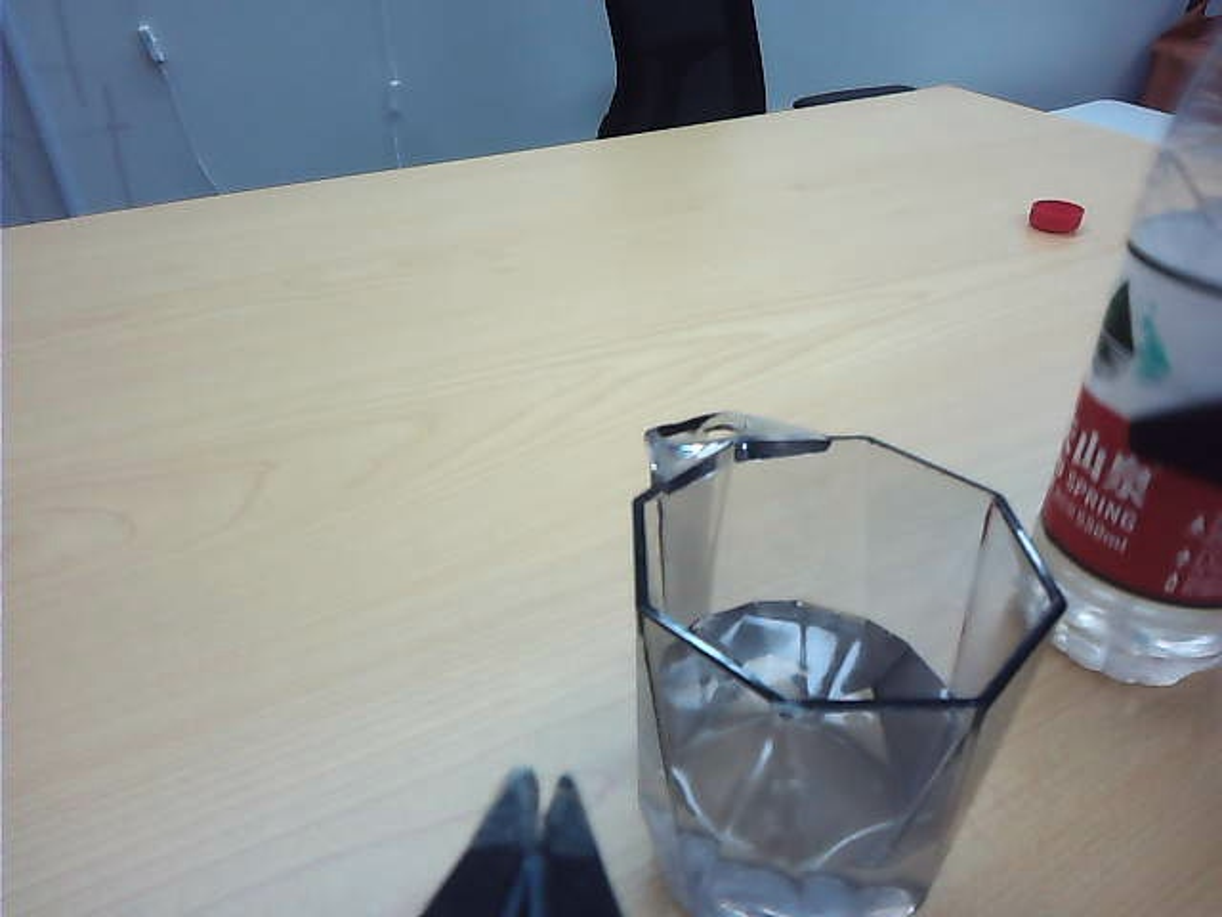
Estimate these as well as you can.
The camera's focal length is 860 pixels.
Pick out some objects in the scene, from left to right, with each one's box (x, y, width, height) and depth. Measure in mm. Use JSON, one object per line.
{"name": "black office chair", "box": [598, 0, 313, 138], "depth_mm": 1470}
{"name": "red bottle cap", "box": [1029, 199, 56, 34], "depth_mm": 579}
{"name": "plastic water bottle", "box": [1037, 42, 185, 642], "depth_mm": 241}

